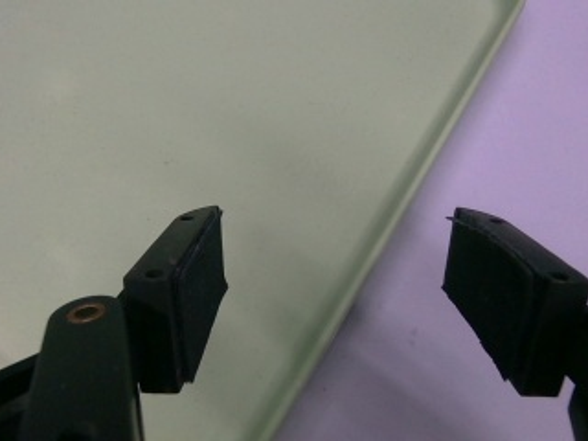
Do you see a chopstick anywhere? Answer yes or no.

No

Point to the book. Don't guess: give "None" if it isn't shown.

None

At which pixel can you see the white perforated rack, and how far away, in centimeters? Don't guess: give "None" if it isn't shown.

None

depth from camera for the spot at (350, 79)
Use centimeters. Number only.

17.2

